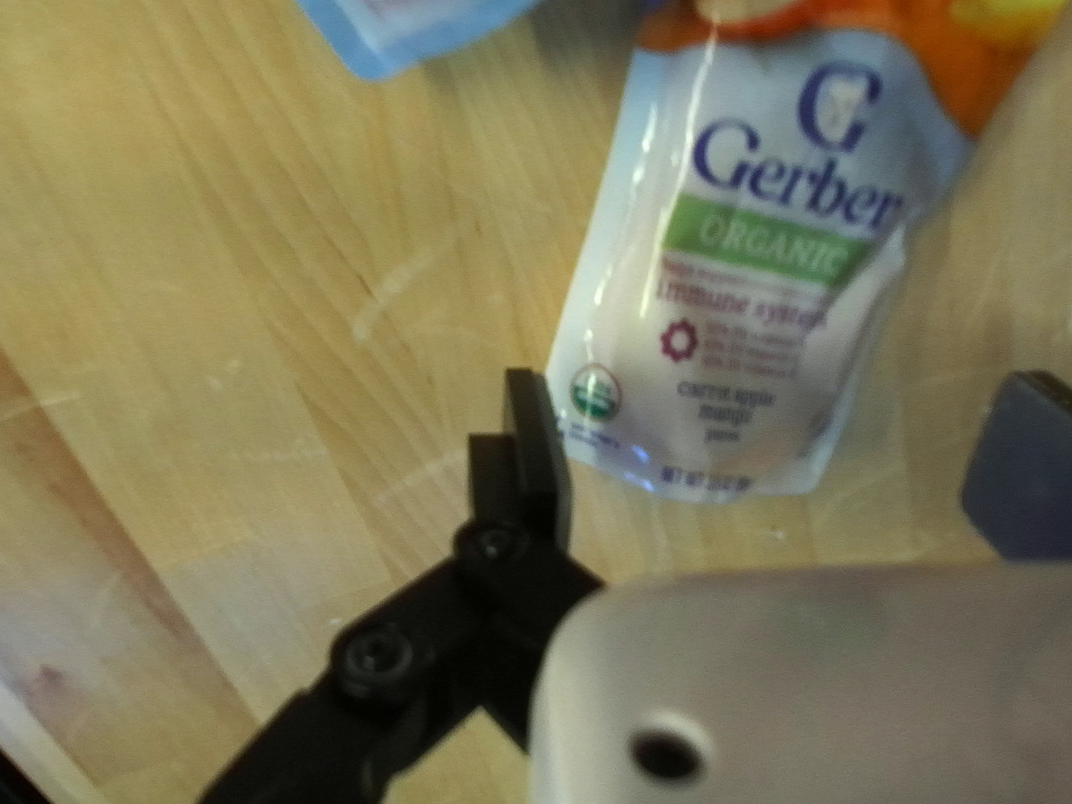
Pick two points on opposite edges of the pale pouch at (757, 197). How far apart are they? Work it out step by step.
Real size ≈ 6.8 cm
Edges: (618, 125), (902, 272)
Size in pixels = √((902 - 618)² + (272 - 125)²) = 320 px
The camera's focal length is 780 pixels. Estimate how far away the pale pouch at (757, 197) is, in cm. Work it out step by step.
Depth = focal length · real size / size in pixels = 780 · 6.8 / 320 = 16.6 cm
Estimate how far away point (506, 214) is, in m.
0.17
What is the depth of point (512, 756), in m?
0.25
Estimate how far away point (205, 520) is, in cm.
19.8
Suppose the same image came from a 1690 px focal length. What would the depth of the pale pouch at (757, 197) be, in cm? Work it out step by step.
Depth = focal length · real size / size in pixels = 1690 · 6.8 / 320 = 35.9 cm
